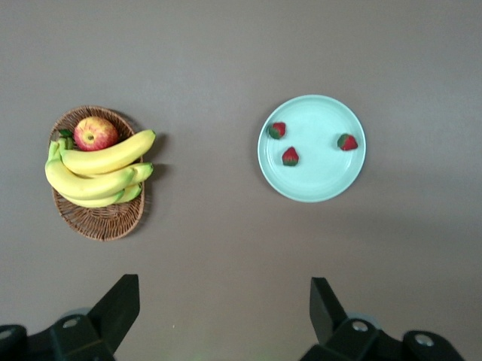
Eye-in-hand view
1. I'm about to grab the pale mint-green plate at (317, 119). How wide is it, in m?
0.199
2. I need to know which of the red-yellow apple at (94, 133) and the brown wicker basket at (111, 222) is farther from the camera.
brown wicker basket
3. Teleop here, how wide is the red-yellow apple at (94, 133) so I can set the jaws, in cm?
7.6
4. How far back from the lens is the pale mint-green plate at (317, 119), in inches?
21.7
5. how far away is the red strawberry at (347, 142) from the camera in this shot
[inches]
20.8
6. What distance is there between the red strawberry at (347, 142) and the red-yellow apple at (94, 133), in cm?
46.5
